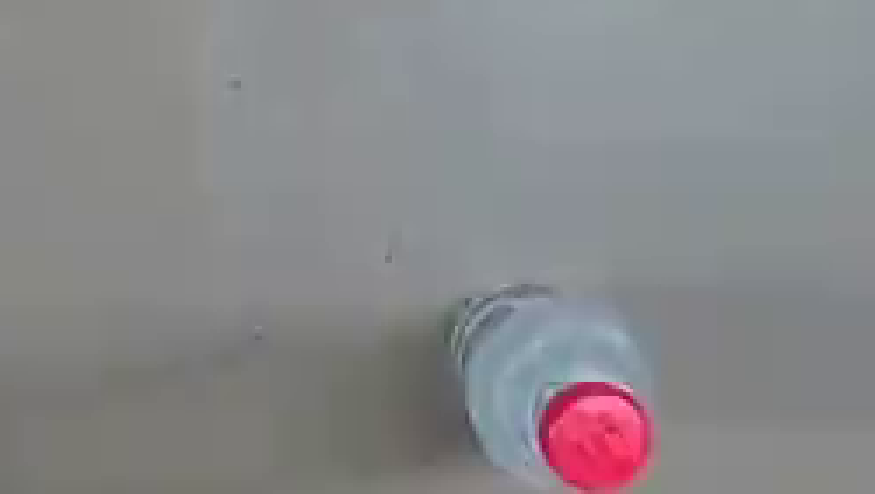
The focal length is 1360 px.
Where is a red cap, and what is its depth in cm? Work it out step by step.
Position in the image: (596, 429)
Endpoints: (540, 437), (649, 437)
Size in the image = 649 - 540 = 109 px
True size ~ 3.1 cm
Depth = focal length * true size / size in the image = 1360 * 3.1 / 109 = 38.7 cm
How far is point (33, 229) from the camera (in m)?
0.602
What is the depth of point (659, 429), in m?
0.606
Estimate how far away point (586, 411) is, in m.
0.389
